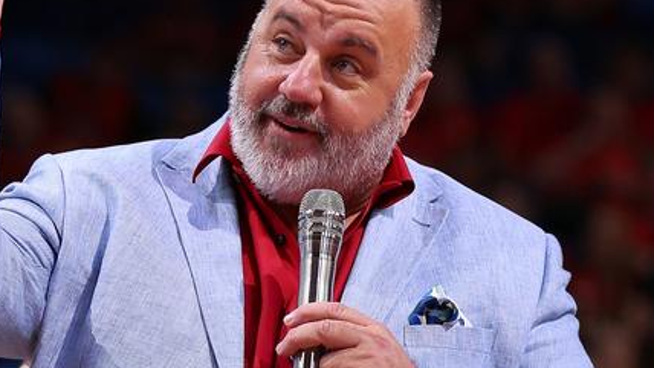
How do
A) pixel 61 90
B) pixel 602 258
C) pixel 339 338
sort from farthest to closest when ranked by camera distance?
pixel 61 90 > pixel 602 258 > pixel 339 338

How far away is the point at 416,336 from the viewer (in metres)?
4.83

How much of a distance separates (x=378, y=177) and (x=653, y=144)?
34.4 feet

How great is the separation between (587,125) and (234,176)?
419 inches

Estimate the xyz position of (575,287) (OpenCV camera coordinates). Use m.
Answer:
(1.11, 0.47, 13.71)

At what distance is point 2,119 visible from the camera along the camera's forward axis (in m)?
15.9

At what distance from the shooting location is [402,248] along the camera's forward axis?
202 inches

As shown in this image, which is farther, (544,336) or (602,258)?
(602,258)

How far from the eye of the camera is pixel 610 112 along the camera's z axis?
15.6m

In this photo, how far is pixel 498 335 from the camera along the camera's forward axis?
16.2ft

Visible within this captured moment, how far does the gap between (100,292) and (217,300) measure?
7.5 inches

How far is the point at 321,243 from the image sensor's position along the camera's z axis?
4579mm

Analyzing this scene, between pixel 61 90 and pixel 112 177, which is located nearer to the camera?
pixel 112 177

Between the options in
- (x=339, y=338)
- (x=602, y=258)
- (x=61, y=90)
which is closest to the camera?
(x=339, y=338)

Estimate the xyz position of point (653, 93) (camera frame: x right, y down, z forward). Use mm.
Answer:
(1757, -485, 16488)

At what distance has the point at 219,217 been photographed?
505 centimetres

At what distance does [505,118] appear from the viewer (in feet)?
53.6

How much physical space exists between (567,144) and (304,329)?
11.6m

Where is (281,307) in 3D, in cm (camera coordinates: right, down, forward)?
(-7, 20, 491)

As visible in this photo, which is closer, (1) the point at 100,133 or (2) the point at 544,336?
(2) the point at 544,336

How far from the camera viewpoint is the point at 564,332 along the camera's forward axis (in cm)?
514

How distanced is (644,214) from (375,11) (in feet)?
32.6

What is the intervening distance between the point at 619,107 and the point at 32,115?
9.84 ft
